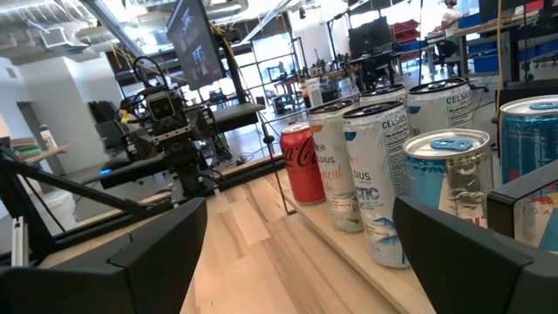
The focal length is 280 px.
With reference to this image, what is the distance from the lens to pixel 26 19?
4.297m

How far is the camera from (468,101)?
0.869 feet

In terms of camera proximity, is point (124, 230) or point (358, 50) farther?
point (358, 50)

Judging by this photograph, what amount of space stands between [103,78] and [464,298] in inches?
246.08

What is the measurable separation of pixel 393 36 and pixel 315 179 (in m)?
5.212

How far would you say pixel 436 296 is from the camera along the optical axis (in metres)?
0.083

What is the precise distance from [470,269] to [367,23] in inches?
197.70

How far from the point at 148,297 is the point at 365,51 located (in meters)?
5.041

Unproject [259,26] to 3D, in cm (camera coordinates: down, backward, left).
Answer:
(-226.6, -485.0, 29.8)

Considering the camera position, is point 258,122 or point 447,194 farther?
point 258,122

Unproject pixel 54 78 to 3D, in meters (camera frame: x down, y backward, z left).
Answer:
(-1.390, -4.898, 3.888)

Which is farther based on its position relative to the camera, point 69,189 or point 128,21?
point 128,21

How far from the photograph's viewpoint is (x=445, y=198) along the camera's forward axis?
0.604 ft

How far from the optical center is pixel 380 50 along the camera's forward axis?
445.5cm

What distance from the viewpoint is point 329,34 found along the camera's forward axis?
16.299 ft

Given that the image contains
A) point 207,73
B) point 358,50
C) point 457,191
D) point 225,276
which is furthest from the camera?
point 358,50

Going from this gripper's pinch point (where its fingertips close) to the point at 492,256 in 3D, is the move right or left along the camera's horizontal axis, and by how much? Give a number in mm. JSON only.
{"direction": "right", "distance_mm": 38}

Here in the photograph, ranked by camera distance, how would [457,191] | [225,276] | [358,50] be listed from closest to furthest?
[457,191] → [225,276] → [358,50]

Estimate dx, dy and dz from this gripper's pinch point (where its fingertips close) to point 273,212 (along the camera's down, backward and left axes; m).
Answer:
(0.089, -0.454, 0.017)

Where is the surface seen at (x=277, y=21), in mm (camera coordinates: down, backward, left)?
(-2396, -4930, -17)

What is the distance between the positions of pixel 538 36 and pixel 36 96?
676.4 centimetres

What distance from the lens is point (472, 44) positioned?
145.97 inches

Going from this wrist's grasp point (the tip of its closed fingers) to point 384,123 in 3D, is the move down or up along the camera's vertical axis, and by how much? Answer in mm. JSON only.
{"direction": "up", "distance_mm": 48}

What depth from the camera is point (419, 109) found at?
0.278m

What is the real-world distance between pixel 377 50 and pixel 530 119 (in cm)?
482.2

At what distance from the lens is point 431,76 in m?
4.754

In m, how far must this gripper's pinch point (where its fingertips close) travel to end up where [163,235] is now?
0.053
